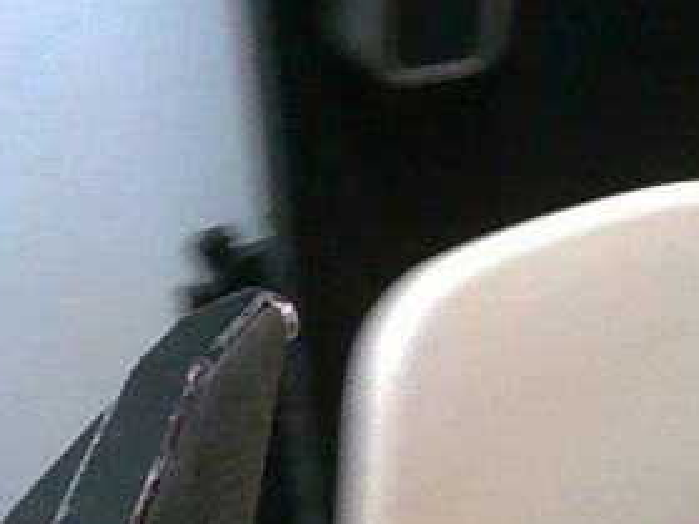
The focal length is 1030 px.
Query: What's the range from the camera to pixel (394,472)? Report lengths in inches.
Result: 14.9
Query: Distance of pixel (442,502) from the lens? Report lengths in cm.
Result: 39.3
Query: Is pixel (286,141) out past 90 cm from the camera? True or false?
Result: false
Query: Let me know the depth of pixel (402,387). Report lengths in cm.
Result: 37.8
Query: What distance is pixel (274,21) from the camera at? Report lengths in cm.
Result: 54.4
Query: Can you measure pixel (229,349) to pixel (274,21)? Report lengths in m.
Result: 0.467
